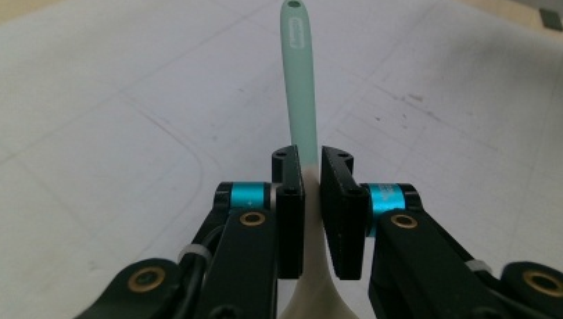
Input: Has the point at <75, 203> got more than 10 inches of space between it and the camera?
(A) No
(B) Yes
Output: A
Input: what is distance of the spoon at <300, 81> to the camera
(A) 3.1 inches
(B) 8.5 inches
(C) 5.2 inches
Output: C
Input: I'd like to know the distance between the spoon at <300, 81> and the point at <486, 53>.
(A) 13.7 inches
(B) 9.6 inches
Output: B
